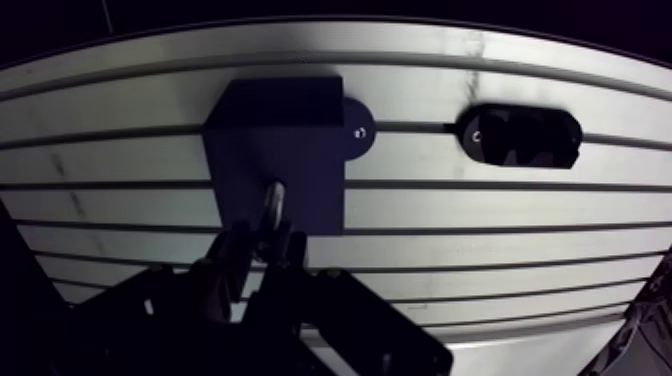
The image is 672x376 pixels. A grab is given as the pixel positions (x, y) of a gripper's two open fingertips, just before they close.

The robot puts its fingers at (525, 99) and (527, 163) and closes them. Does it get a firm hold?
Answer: Yes

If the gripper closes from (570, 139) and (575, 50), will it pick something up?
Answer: No

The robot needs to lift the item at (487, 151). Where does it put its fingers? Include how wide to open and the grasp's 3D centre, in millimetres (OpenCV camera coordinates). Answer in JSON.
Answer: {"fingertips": [[525, 87], [528, 172]], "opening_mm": 73, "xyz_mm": [142, -48, 250]}

